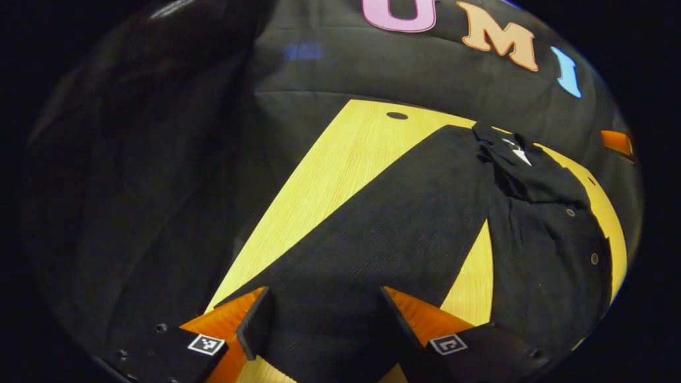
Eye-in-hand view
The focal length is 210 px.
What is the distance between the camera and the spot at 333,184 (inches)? The depth is 9.2in.
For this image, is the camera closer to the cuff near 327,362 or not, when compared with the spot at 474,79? yep
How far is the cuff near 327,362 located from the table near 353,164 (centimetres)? It's about 24.4cm.
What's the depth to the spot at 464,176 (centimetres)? 25.0cm, roughly.
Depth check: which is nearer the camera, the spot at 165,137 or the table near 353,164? The nearer one is the table near 353,164.
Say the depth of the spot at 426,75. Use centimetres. 57.9cm from the camera.
